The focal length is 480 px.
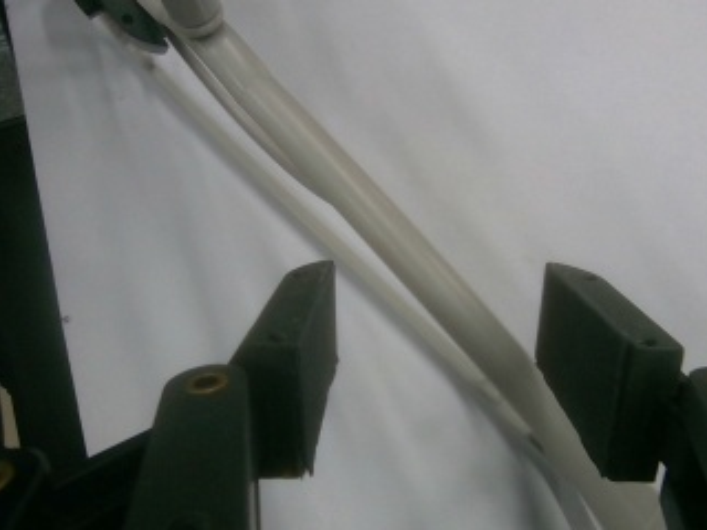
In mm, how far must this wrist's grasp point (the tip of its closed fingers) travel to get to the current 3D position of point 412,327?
92

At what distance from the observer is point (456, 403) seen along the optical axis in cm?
18.7

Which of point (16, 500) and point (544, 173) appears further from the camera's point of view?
point (544, 173)

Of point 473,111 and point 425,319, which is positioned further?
point 473,111

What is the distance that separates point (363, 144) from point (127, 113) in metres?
0.123

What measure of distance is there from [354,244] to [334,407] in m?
0.071

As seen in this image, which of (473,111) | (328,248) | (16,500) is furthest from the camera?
(473,111)

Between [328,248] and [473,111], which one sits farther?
[473,111]

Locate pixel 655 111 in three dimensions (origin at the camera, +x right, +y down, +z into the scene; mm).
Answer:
(156, -80, 234)

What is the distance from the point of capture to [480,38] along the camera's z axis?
26.1 cm

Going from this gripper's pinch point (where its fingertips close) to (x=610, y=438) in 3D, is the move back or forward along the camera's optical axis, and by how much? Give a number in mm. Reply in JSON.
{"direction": "back", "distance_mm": 39}

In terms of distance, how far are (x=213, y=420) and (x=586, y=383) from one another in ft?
0.200

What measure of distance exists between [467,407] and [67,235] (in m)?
0.193

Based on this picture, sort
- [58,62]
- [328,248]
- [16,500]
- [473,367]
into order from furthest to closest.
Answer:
[58,62], [328,248], [473,367], [16,500]

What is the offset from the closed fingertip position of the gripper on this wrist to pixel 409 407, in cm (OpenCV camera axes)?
(0.4, 5.0, 7.7)

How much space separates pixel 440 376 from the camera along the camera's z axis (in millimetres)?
192

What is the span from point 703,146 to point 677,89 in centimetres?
3.7

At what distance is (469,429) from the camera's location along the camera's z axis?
0.600 feet

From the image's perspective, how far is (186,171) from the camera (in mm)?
239

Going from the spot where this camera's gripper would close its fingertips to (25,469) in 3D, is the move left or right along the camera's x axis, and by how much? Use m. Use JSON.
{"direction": "left", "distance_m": 0.057}

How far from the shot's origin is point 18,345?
0.929 feet

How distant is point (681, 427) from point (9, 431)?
1.032 ft

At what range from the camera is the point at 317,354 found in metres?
0.085

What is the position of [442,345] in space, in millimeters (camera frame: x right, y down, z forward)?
(37, 33, 196)

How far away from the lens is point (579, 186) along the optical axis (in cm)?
22.1

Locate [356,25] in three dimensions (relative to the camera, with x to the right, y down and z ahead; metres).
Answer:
(0.002, -0.135, 0.270)

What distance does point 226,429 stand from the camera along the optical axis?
61 mm
